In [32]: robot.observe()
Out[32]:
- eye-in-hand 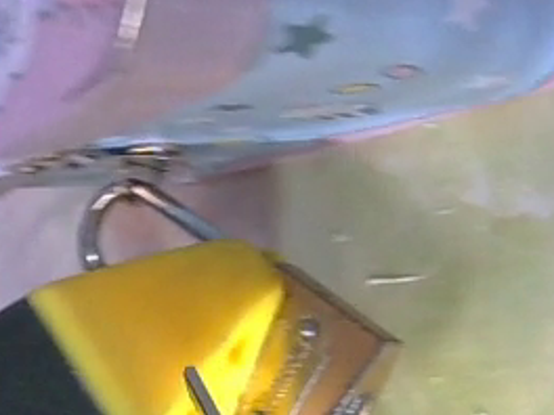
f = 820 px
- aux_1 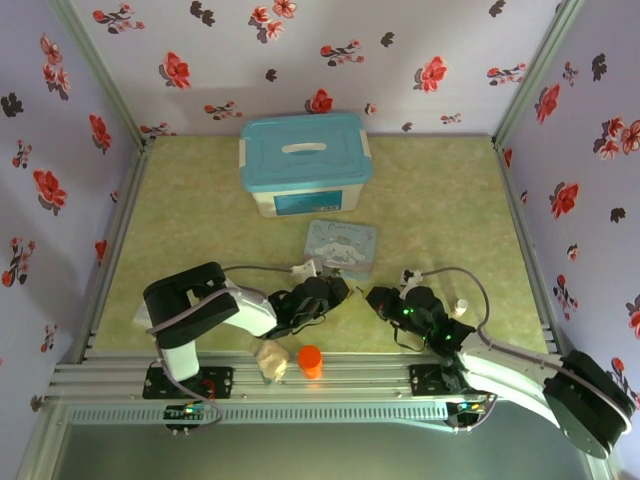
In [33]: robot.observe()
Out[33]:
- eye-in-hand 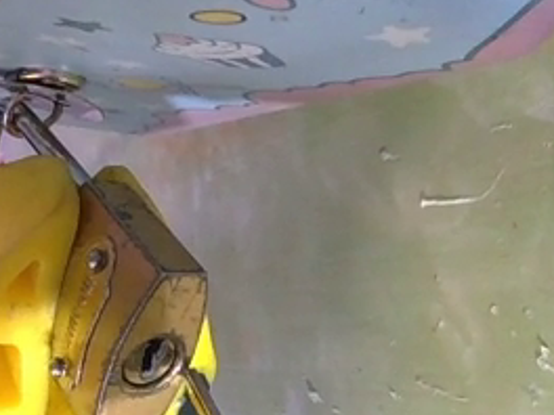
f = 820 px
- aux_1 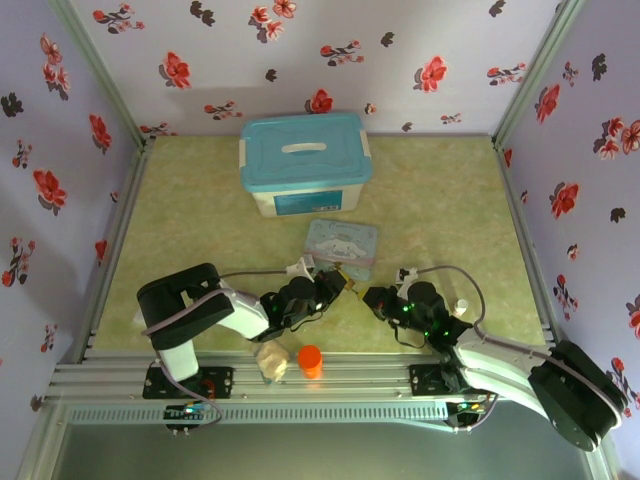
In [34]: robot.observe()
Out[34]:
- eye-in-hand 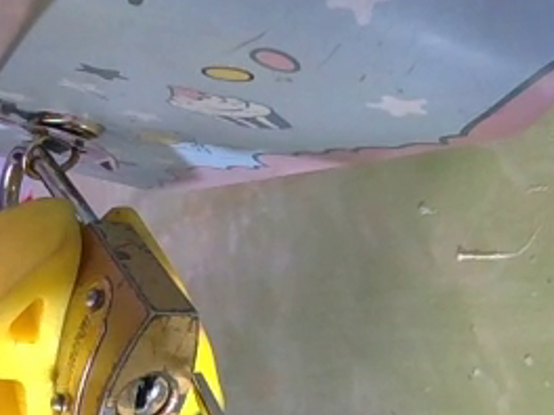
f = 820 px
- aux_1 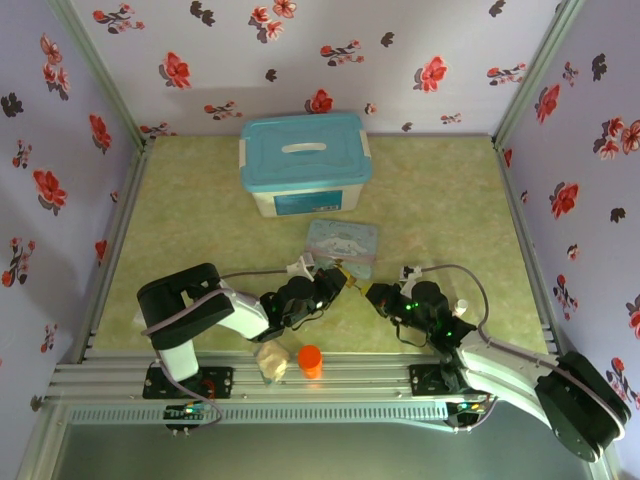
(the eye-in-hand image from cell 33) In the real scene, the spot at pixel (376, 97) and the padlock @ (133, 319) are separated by 8.6 centimeters, point to point.
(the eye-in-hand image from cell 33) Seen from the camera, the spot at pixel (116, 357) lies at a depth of 10.6 centimeters.
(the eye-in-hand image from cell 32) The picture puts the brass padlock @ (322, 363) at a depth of 13.7 centimeters.
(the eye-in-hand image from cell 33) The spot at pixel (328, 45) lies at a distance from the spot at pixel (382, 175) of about 7.7 centimeters.
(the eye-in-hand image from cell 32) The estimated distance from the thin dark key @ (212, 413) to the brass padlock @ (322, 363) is 2.0 centimeters.
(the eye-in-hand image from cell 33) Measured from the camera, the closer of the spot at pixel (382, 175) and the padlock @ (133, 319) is the padlock @ (133, 319).
